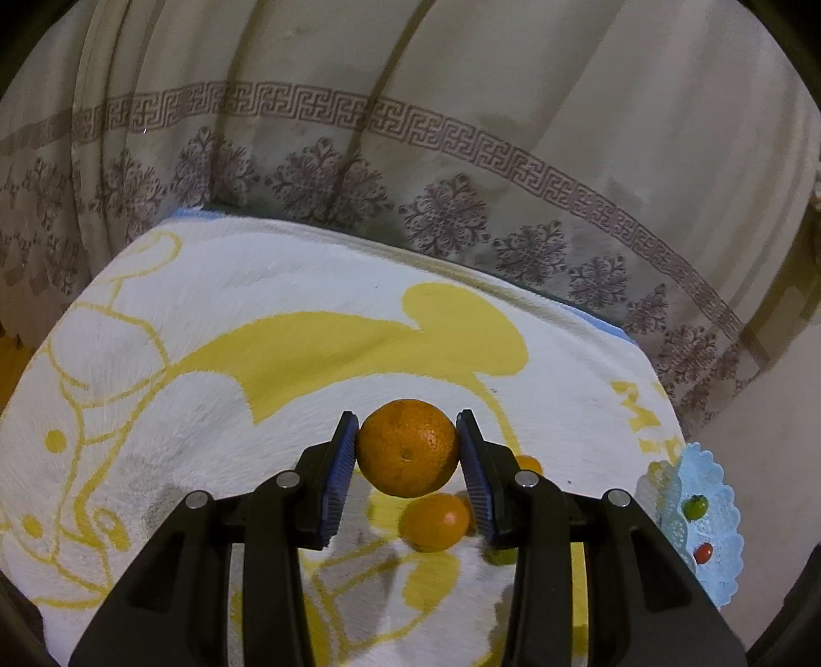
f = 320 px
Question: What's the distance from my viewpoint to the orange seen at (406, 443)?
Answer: 0.103 meters

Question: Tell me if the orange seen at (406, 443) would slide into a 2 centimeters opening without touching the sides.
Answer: Nope

